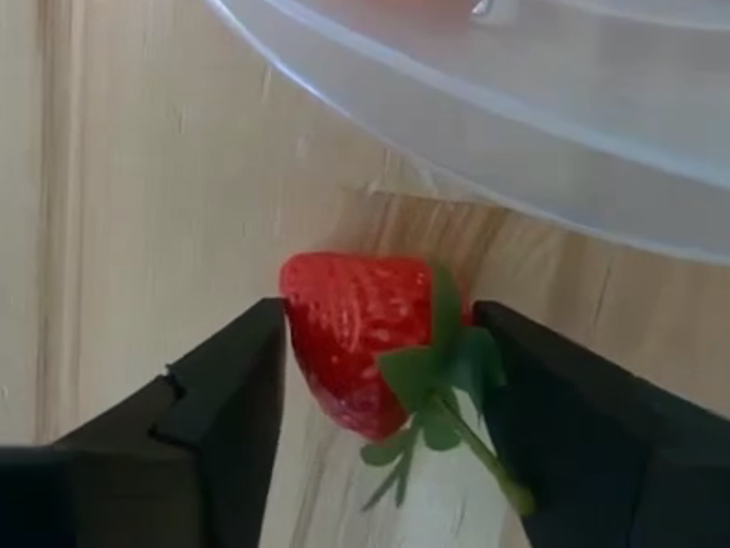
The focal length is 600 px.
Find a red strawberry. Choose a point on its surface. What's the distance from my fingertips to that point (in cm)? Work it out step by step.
Where the fingertips would meet: pixel (381, 326), depth: about 11.0 cm
Red strawberry: pixel (360, 297), depth: about 10.1 cm
Ahead = object depth - fingertip depth = 10.1 - 11.0 = -0.9 cm
Right of the fingertips: about -0.4 cm
Down from the fingertips: about -0.6 cm
Straight-line distance = sqrt(ahead^2 + right^2 + down^2) = sqrt((-0.9)^2 + (-0.4)^2 + (-0.6)^2) = 1.2 cm
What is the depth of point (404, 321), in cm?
10.0
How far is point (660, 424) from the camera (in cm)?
6.2
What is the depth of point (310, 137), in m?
0.128
